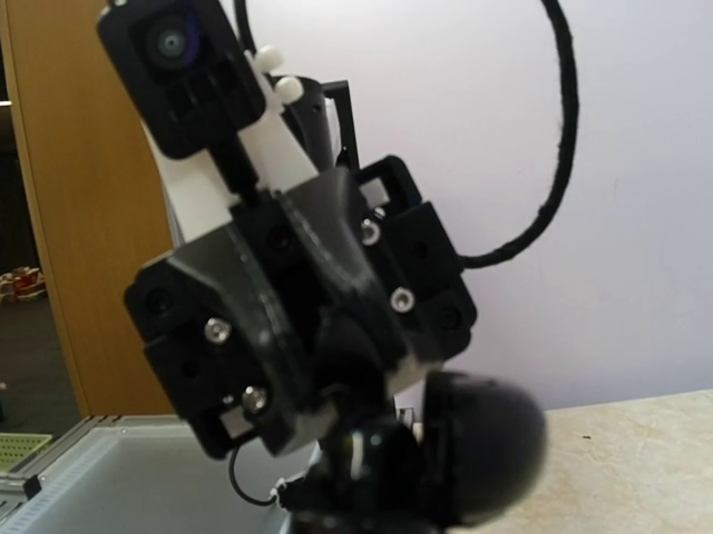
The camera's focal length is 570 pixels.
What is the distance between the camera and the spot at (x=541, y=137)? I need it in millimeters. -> I'd say 730mm.
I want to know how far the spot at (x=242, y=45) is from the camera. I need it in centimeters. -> Close to 16cm.
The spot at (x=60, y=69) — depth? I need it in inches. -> 52in.
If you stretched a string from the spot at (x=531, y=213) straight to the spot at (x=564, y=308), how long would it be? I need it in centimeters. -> Estimated: 14cm.
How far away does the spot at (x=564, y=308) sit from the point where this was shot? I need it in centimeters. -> I'd estimate 77cm.
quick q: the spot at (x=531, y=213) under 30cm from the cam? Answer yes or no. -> no
